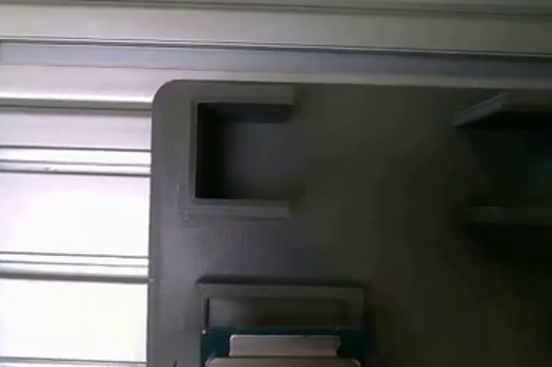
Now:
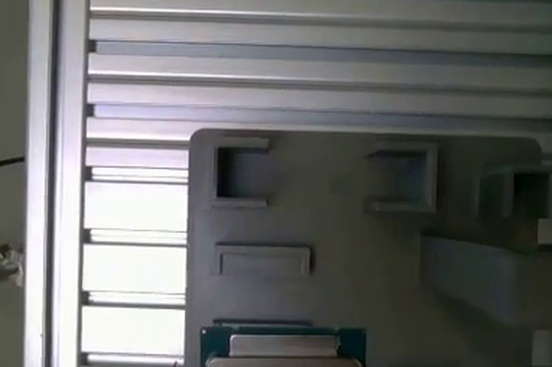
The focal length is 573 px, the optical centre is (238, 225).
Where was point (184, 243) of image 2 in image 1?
[144, 276]
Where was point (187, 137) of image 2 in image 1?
[148, 97]
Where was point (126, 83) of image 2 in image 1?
[47, 5]
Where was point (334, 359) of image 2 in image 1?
on the gripper
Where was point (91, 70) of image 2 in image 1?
out of view
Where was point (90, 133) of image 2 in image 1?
out of view
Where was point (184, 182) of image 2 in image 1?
[145, 173]
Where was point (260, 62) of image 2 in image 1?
out of view
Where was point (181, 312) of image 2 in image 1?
out of view
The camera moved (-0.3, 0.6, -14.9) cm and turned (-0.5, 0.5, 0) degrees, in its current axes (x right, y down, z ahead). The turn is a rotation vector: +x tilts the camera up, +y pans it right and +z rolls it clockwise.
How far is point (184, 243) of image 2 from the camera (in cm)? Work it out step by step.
Same point in image 1: (144, 276)
Lens distortion: small
Corrected for the turn = (144, 276) rotated by (0.5, -0.5, 0) degrees = (139, 271)
Shift in x = 139 − 184 = -45 px
Pixels from centre = 139 − 238 = -99 px
Depth = (focal length × move right − pixels from centre × move ahead) / shift = (573 × (-0.3) − (-99) × (-14.9)) / (-45) = (-171.9 − 1475.1) / (-45) = -1647 / (-45) = 36.6 cm
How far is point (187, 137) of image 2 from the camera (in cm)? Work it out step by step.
Same point in image 1: (148, 97)
Lens distortion: small
Corrected for the turn = (148, 97) rotated by (0.5, -0.5, 0) degrees = (143, 92)
Shift in y = 92 − 137 = -45 px
Pixels from centre = 92 − 225 = -133 px
Depth = (focal length × move down − pixels from centre × move ahead) / shift = (573 × 0.6 − (-133) × (-14.9)) / (-45) = (343.8 − 1981.7) / (-45) = -1637.9 / (-45) = 36.4 cm
